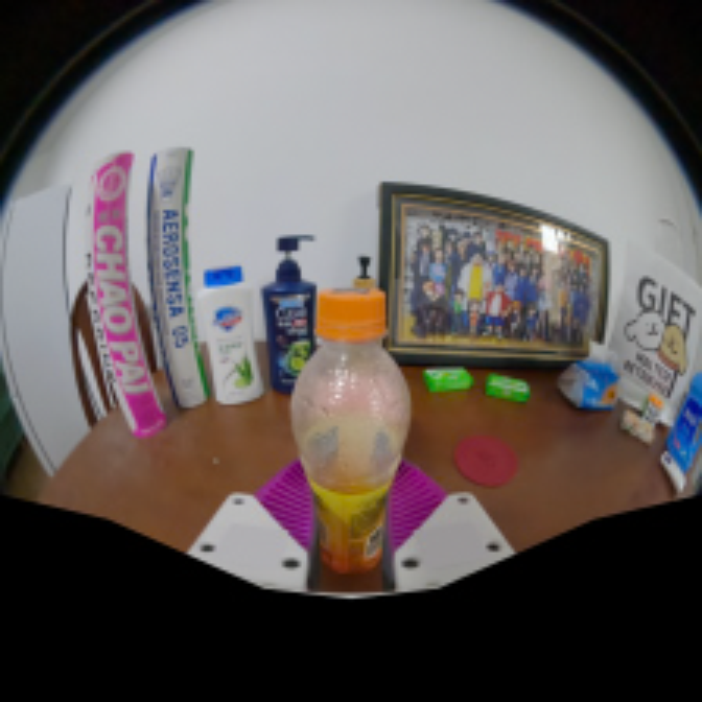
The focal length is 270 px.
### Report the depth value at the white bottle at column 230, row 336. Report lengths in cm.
The white bottle at column 230, row 336 sits about 35.7 cm away.

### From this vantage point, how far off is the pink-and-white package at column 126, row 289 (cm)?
Approximately 24.4 cm.

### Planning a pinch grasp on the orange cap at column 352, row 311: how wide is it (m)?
0.015 m, roughly.

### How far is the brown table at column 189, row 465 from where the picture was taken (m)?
0.268 m from the camera.

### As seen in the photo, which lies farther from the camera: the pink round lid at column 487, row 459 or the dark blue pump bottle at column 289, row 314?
My answer is the dark blue pump bottle.

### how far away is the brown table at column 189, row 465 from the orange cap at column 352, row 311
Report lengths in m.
0.310 m

